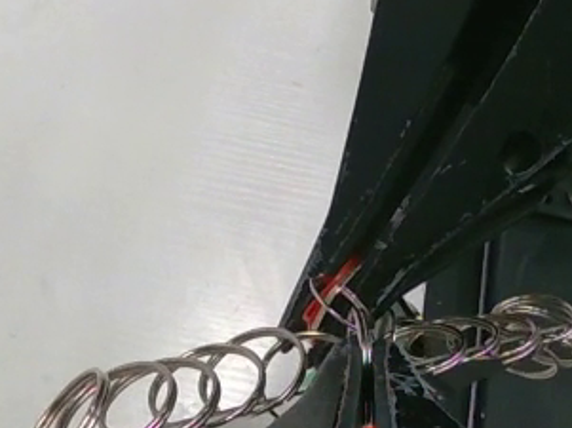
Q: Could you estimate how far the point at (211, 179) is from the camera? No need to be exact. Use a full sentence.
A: The point at (211, 179) appears at a camera distance of 40 centimeters.
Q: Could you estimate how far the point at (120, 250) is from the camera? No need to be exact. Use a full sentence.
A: The point at (120, 250) appears at a camera distance of 38 centimeters.
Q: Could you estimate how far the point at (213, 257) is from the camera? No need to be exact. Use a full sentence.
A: The point at (213, 257) appears at a camera distance of 39 centimeters.
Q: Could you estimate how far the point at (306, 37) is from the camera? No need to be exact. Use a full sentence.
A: The point at (306, 37) appears at a camera distance of 45 centimeters.
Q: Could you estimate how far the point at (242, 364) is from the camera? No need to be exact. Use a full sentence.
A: The point at (242, 364) appears at a camera distance of 36 centimeters.
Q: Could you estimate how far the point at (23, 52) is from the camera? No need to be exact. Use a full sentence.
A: The point at (23, 52) appears at a camera distance of 42 centimeters.
